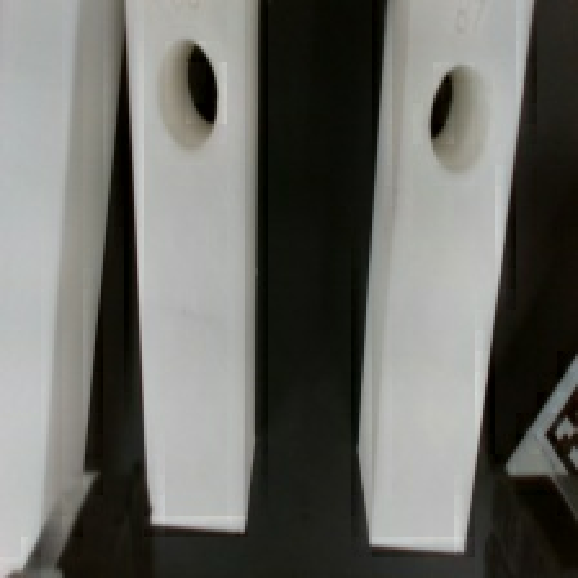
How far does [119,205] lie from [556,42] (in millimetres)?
149

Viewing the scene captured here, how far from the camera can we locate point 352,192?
141mm

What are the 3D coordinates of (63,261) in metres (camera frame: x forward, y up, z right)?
(0.125, 0.004, -0.070)

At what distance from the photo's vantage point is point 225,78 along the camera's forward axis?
4.14 inches

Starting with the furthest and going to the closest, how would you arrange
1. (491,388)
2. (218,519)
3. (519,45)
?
1. (491,388)
2. (218,519)
3. (519,45)

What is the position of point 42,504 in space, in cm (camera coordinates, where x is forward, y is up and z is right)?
(13.9, -4.2, -8.5)

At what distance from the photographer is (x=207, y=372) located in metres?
0.120

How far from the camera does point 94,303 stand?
0.487 ft

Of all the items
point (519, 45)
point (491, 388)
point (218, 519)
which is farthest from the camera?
point (491, 388)

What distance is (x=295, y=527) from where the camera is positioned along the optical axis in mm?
167

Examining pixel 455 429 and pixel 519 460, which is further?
pixel 519 460

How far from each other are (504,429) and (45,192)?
164 millimetres

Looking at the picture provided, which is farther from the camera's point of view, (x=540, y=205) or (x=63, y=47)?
(x=540, y=205)

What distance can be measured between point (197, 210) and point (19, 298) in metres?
0.061

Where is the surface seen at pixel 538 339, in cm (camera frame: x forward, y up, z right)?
(14.9, -1.1, 8.9)

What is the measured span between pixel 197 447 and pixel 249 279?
3.3cm

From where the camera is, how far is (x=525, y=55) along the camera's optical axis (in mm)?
103

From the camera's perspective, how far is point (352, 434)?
6.24 inches

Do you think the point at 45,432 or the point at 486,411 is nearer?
the point at 45,432

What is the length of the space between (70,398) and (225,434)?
62 millimetres

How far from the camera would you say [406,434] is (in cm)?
12.4

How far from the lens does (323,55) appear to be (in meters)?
0.133

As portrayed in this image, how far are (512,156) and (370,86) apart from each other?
0.149 feet
